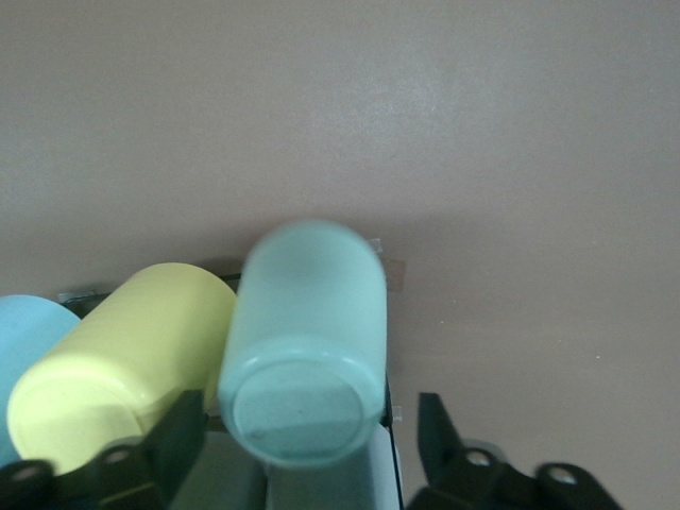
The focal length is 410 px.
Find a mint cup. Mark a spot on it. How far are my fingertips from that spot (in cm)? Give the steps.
Where the fingertips would meet: pixel (315, 406), depth ≈ 16.4 cm
Mint cup: pixel (307, 341), depth ≈ 13.5 cm
Ahead = object depth - fingertip depth = 13.5 - 16.4 = -2.9 cm
Right of the fingertips ≈ -0.1 cm
Down from the fingertips ≈ -3.2 cm
Straight-line distance = sqrt(ahead^2 + right^2 + down^2) = sqrt((-2.9)^2 + (-0.1)^2 + (-3.2)^2) = 4.3 cm
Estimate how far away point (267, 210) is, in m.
0.286
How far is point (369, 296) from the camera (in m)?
0.167
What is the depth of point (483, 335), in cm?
30.3
